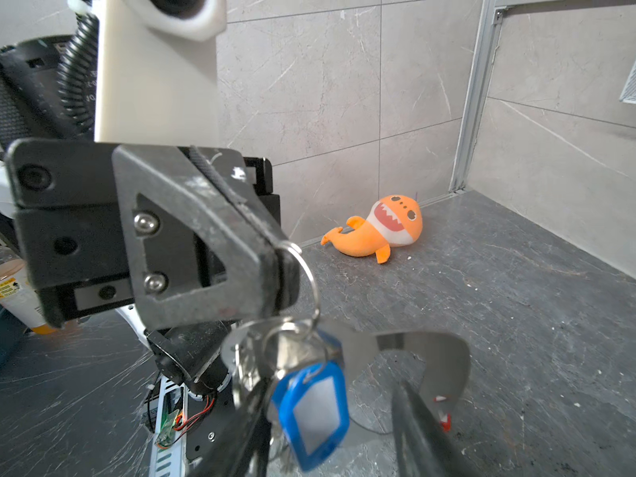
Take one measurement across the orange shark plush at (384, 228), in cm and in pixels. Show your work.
Actual span ≈ 19.0 cm
Edges: (346, 254), (418, 206)
Span in the image = sqrt((418 - 346)^2 + (254 - 206)^2) = 87 px
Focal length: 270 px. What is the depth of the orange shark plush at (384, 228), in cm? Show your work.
Distance from the camera = focal length * actual span / span in the image = 270 * 19.0 / 87 = 59.0 cm
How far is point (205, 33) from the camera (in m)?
0.100
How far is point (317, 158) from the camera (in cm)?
65.6
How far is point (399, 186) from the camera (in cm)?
79.5
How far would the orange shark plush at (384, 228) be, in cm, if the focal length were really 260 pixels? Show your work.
Distance from the camera = focal length * actual span / span in the image = 260 * 19.0 / 87 = 56.8 cm
